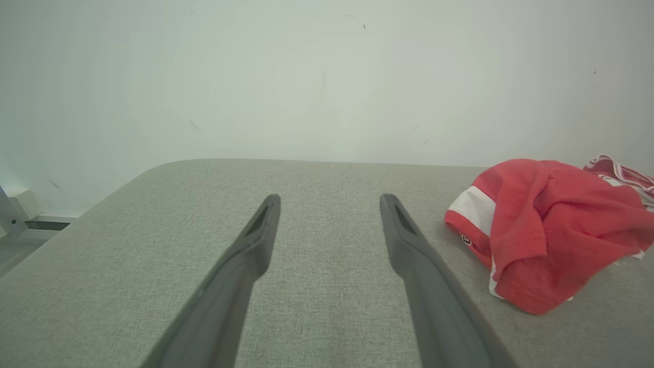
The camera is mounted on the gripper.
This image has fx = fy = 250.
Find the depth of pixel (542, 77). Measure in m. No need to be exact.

0.56

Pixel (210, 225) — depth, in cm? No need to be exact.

29

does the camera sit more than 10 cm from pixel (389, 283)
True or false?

true

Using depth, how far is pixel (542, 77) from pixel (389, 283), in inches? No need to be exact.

26

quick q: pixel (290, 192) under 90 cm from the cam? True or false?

true

